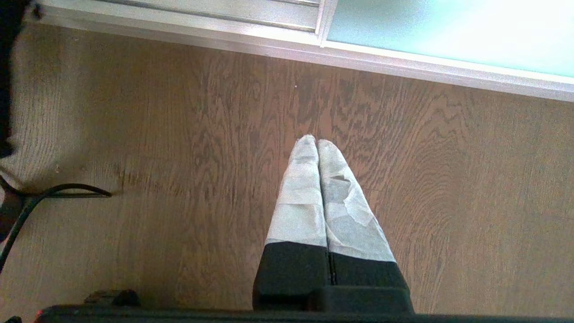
1. am i right that the spot at pixel (434, 194) is further from camera than the silver door track located at (179, 20)
yep
2. Camera-to-spot at pixel (551, 152) range?
54.0 centimeters
3. camera to the spot at pixel (447, 132) distance pls
53.0 centimeters
4. Find the depth of the spot at pixel (202, 150).
53.2 centimeters
5. Is the spot at pixel (185, 160) nearer than 30 centimeters to the camera or not?
nope
6. Need depth of the spot at pixel (402, 216) from the camera.
54.5 centimeters
